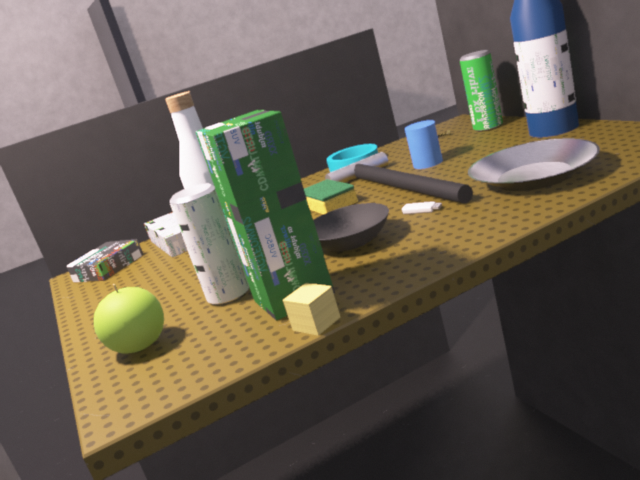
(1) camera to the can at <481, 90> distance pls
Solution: 3.6 ft
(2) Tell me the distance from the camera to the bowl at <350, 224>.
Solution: 2.7 ft
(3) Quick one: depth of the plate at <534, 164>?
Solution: 2.9 ft
